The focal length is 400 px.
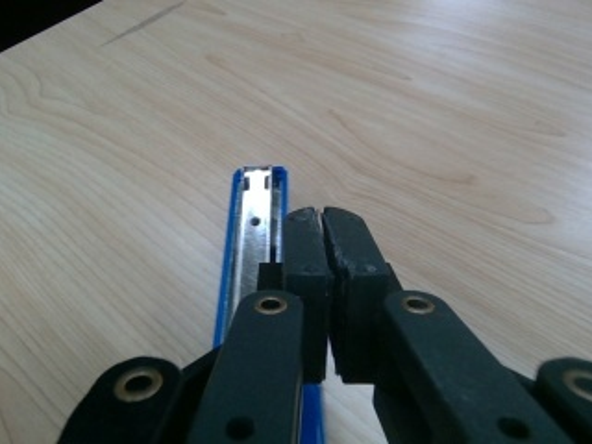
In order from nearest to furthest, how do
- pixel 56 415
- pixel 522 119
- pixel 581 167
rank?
pixel 56 415 → pixel 581 167 → pixel 522 119

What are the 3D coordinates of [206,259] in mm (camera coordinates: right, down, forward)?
(-45, 19, 200)

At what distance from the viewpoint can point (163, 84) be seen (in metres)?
0.291

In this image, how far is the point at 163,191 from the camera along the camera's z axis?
0.230 m

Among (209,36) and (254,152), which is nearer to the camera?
(254,152)

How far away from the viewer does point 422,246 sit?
19.5 centimetres

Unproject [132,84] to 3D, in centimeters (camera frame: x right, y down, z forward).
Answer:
(-12.2, -10.2, 29.5)

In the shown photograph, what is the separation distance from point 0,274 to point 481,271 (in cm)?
23.9

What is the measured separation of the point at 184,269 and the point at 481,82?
221mm

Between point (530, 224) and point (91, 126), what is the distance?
0.271 meters

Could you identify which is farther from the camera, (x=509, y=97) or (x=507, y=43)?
(x=507, y=43)

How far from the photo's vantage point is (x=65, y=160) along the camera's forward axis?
0.252 meters

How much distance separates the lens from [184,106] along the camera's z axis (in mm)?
275

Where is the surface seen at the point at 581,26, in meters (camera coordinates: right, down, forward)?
(0.205, -0.141, 0.291)

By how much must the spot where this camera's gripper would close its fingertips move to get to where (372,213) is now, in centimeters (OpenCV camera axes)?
(3.3, -1.1, 9.7)

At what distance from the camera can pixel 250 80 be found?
0.937ft

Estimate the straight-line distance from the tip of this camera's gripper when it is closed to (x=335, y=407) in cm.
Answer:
8.0

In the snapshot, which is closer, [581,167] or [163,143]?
[581,167]

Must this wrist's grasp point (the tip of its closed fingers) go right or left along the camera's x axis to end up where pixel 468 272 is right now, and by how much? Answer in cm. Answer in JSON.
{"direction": "right", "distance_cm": 7.3}

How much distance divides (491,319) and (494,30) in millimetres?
230

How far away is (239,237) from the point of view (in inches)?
6.37

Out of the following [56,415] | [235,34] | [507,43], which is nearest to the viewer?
[56,415]

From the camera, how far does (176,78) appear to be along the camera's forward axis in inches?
11.57

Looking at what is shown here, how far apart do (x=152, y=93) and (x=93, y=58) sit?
0.081 metres

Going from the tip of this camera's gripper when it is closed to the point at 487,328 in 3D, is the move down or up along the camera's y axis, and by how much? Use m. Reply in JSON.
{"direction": "down", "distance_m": 0.038}

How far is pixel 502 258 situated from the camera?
0.619 feet
